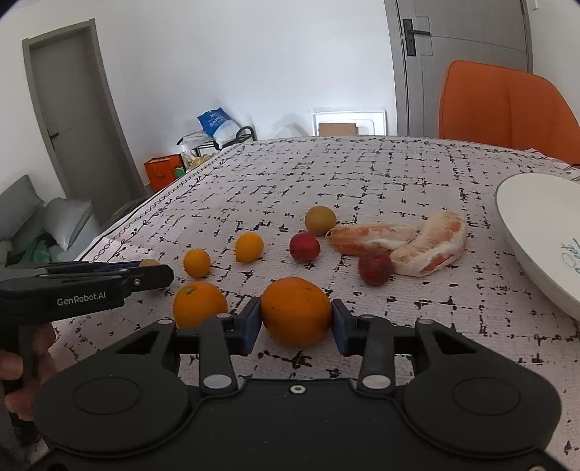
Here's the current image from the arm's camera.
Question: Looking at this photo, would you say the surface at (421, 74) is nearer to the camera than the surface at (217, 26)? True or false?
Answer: true

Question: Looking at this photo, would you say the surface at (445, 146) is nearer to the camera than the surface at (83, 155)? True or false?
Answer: true

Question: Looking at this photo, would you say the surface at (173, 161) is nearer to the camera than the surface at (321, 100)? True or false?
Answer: false

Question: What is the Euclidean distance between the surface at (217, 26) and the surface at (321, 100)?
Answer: roughly 95 centimetres

